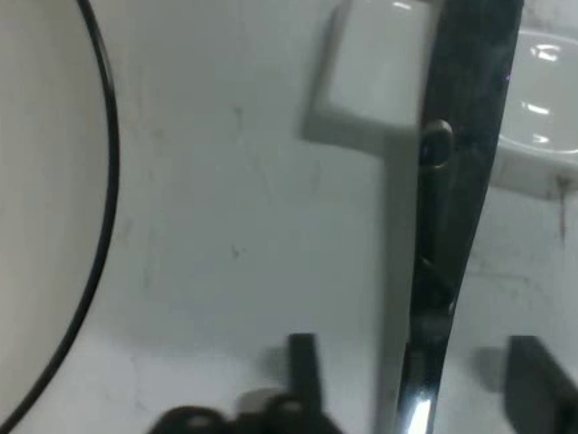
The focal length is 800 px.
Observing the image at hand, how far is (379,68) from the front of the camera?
19.1cm

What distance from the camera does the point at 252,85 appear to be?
204 millimetres

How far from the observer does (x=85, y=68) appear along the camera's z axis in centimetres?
19.5

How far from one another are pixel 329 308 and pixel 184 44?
0.252ft

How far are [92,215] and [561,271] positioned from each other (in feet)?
0.392

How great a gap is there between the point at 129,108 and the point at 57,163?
0.023 metres

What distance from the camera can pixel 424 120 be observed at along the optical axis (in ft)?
0.625

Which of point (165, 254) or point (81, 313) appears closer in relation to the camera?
point (81, 313)

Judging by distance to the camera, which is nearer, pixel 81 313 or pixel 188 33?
pixel 81 313

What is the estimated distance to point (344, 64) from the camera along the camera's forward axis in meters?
0.191

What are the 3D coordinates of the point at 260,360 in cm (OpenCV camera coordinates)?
(-0.7, 3.7, 20.5)

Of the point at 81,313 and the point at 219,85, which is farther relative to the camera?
the point at 219,85

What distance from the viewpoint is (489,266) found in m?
0.207

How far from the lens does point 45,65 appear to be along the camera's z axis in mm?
198

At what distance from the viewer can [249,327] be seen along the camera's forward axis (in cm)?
20.5

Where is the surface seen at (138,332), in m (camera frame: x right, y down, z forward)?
(-0.038, 0.030, 0.204)

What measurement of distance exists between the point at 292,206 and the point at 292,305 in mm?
26

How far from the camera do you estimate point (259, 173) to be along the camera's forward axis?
205 mm

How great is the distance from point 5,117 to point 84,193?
0.089 ft

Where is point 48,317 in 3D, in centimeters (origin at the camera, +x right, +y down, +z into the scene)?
(-5.9, 2.5, 19.7)

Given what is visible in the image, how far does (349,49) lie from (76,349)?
0.101 meters
